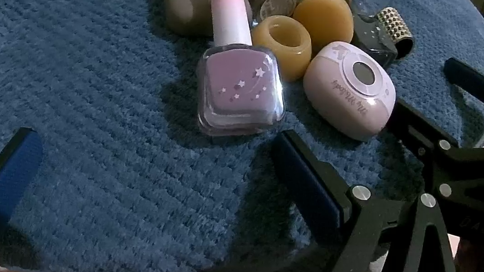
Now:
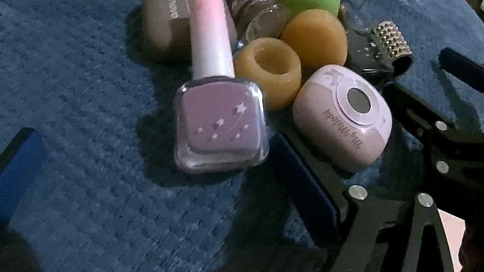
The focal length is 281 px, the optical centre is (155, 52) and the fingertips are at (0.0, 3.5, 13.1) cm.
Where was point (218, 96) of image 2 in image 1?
[238, 61]
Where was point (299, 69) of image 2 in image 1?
[309, 43]
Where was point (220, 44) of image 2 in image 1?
[239, 15]
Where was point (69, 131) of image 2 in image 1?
[96, 98]
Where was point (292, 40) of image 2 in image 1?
[302, 18]
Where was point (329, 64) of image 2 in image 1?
[336, 40]
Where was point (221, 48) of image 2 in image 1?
[240, 19]
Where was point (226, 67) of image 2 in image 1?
[245, 37]
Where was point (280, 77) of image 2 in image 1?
[292, 49]
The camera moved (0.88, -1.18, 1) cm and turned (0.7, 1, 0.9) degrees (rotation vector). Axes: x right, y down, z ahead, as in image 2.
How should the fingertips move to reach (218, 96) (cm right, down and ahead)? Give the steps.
Match in image 1: (238, 61)
Lens distortion: small
Corrected for the turn = (238, 61) rotated by (-0.7, -1, -0.9) degrees = (233, 63)
Parallax in y = 63 - 96 = -33 px
Pixels from centre = 63 - 52 = 11 px
Depth = (focal length · move down - pixels from centre · move ahead) / parallax = (281 · (-1.18) - 11 · 1) / (-33) = (-331.58 - 11) / (-33) = -342.58 / (-33) = 10.4 cm
Right of the camera = (x - centre x) · depth / focal length = (218 - 155) · 10.4 / 281 = 2.3 cm
Down from the camera = (y - centre y) · depth / focal length = (96 - 52) · 10.4 / 281 = 1.6 cm
From the fingertips = (right, down, depth) - fingertips = (2.3, 1.6, 10.4) - (0.0, 3.5, 13.1) = (2.3, -1.9, -2.7) cm
If I closed now, would that point be between the fingertips? no
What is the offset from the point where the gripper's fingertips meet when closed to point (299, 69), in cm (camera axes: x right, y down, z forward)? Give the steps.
Match in image 1: (309, 43)
Lens distortion: too large to triangulate
Depth by eye ≈ 12.0 cm
Right of the camera ≈ 6.8 cm
Down from the camera ≈ 0.8 cm
From the fingertips = (right, down, depth) - fingertips = (6.8, 0.8, 12.0) - (0.0, 3.5, 13.1) = (6.8, -2.7, -1.1) cm
If I closed now, would that point be between the fingertips? no
